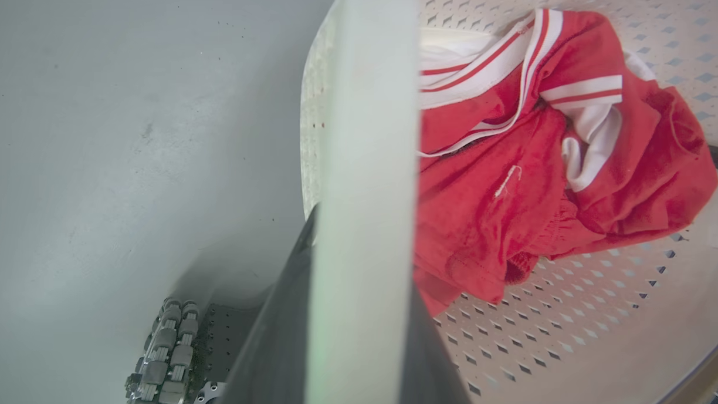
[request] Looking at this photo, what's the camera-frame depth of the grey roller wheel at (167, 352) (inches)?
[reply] It's about 9.9 inches away.
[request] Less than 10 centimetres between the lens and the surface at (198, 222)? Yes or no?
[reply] No.
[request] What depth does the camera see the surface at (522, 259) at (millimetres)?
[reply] About 243 millimetres.
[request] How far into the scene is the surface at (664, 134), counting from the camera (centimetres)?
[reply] Close to 18.5 centimetres.
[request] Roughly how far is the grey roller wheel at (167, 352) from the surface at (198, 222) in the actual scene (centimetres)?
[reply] I'd say 12.2 centimetres.
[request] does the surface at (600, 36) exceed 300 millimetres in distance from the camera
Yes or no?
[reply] No.
